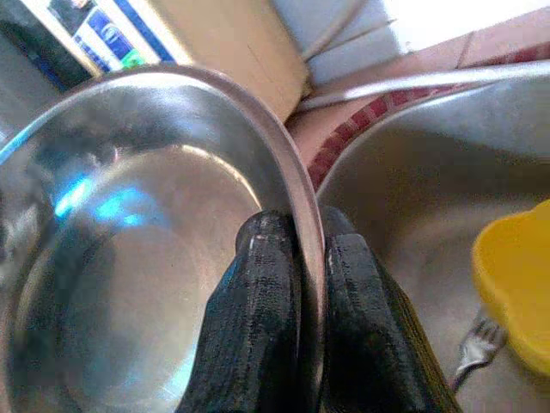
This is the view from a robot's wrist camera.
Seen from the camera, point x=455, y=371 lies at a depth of 26.9 centimetres.
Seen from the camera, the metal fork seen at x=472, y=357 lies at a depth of 26.8 centimetres.
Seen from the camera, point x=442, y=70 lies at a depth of 27.8 centimetres.
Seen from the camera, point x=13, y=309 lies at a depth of 15.6 centimetres.
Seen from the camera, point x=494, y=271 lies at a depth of 24.4 centimetres.
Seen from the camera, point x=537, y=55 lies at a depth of 23.6 centimetres.
